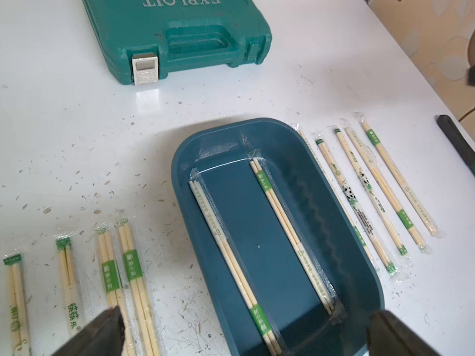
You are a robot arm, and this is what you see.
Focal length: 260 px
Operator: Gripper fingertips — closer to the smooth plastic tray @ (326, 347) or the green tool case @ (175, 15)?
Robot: The smooth plastic tray.
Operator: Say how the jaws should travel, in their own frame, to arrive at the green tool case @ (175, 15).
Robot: Left: 0.098 m; up: 0.115 m; forward: 0.343 m.
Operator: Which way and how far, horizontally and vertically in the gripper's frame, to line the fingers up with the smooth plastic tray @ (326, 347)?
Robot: Right: 0.080 m; down: 0.175 m.
